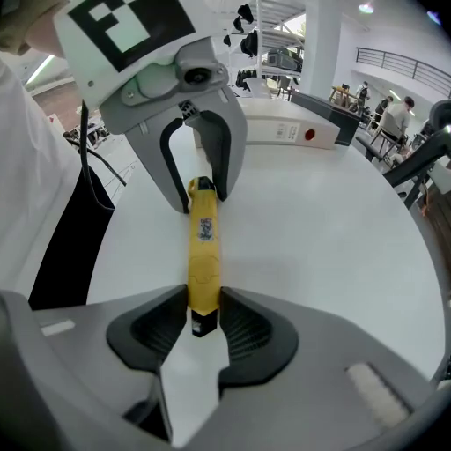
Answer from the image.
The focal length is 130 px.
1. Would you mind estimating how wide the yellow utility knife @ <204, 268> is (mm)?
approximately 22 mm
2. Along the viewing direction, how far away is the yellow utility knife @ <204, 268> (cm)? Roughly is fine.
approximately 9 cm
